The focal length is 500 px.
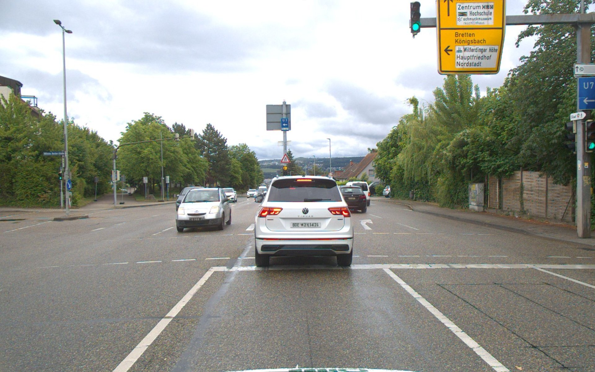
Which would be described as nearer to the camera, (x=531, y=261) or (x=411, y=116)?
(x=531, y=261)

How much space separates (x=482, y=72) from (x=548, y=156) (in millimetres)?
6356

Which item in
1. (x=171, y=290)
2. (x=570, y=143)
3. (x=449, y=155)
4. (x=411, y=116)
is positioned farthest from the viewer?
(x=411, y=116)

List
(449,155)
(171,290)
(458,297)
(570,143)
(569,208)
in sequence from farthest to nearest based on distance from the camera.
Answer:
(449,155) → (569,208) → (570,143) → (171,290) → (458,297)

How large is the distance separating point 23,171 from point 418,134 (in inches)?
1205

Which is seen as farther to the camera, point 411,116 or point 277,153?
point 411,116

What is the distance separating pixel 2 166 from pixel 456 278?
39980mm

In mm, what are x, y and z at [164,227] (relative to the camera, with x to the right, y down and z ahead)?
(-5633, 1730, 20370)

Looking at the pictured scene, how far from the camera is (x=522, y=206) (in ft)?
72.1

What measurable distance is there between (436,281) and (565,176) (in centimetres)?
1295

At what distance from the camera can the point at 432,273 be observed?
28.5ft

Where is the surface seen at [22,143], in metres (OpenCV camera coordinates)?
(-20.90, -2.83, 37.42)

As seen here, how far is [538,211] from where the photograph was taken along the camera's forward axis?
2080 centimetres

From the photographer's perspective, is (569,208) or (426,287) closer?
(426,287)

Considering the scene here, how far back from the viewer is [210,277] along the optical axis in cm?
836

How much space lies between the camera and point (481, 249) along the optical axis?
1211 centimetres

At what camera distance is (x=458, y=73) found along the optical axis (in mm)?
14499

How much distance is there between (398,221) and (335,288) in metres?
13.7

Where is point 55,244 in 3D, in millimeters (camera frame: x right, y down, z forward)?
(-7562, 1798, 15290)

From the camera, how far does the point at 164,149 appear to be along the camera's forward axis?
216 ft

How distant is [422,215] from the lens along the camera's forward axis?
25.2 meters

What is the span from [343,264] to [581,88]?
1012 centimetres

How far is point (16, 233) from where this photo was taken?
2063 cm
